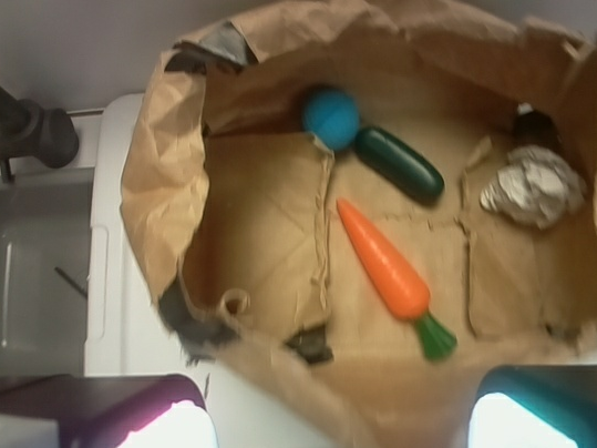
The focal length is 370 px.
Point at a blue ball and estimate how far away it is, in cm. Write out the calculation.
Position in the image: (330, 116)
Endpoints: (310, 99), (355, 135)
Apparent span = √((355 − 310)² + (135 − 99)²) = 58 px
Actual span ≈ 3.9 cm
Depth = focal length × actual span / apparent span = 370 × 3.9 / 58 = 24.9 cm
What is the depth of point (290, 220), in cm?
26.4
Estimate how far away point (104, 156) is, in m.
0.279
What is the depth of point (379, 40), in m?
0.201
